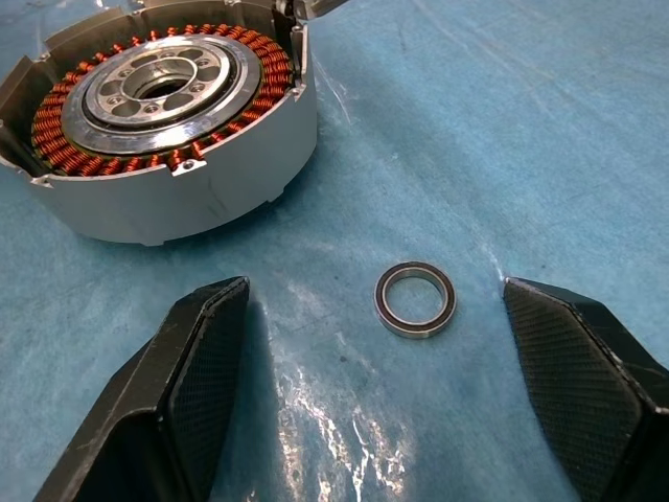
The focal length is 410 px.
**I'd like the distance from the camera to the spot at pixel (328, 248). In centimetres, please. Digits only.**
11.6

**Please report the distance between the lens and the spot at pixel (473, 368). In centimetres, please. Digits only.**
9.5

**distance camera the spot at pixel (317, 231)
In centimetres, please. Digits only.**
12.0

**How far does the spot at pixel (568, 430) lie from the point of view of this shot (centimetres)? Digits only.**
7.3

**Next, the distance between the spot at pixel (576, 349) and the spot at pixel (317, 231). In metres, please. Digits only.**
0.071

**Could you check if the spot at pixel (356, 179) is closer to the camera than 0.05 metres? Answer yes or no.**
no

